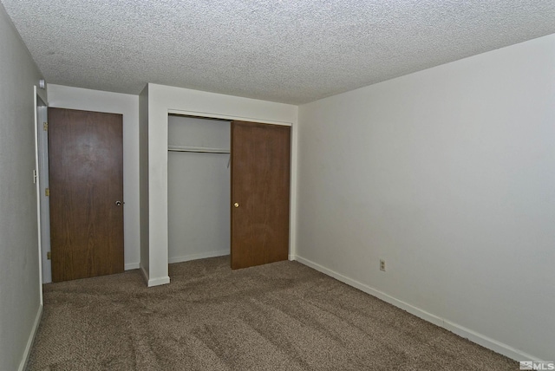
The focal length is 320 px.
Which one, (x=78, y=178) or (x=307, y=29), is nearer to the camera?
(x=307, y=29)

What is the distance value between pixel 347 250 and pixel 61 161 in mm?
3700

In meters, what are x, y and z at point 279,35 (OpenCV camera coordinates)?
(0.02, -1.06, 2.25)

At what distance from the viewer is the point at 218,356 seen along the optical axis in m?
2.40

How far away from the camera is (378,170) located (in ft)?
11.5

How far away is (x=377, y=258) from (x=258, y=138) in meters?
2.27

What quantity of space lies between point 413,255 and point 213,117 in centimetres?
289

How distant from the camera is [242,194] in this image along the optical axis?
4457 mm

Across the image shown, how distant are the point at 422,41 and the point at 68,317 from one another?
3856 mm

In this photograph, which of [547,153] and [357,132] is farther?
[357,132]

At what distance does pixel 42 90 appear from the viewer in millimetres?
3398

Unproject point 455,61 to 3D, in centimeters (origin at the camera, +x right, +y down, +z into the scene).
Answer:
(155, -107, 275)

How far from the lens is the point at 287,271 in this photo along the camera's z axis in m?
4.38

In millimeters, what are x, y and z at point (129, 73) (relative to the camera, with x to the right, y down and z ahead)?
(-1526, -1159, 3260)

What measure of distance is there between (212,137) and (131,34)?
2.65 m

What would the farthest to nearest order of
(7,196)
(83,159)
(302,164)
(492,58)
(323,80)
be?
(302,164)
(83,159)
(323,80)
(492,58)
(7,196)

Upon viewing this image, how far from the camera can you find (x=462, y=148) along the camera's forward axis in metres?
2.71

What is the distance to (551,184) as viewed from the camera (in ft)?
7.24

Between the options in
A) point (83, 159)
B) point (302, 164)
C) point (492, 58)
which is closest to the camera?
point (492, 58)

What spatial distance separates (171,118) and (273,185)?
177 centimetres

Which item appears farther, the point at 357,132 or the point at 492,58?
the point at 357,132

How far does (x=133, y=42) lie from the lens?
242 cm

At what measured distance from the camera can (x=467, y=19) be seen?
1.97 m
